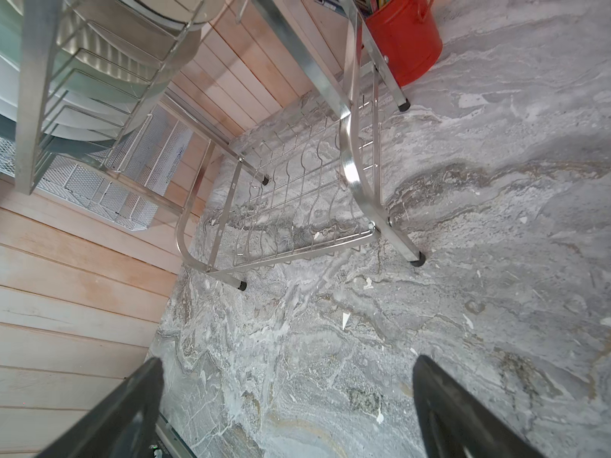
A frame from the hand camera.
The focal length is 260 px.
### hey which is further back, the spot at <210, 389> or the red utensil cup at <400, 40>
The spot at <210, 389>

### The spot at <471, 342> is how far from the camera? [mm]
232 mm

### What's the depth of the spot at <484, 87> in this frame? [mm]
324 mm

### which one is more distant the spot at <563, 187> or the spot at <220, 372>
The spot at <220, 372>

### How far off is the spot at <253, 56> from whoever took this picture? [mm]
611 mm

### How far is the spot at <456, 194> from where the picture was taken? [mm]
292 mm

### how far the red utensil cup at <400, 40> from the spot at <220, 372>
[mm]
542 mm

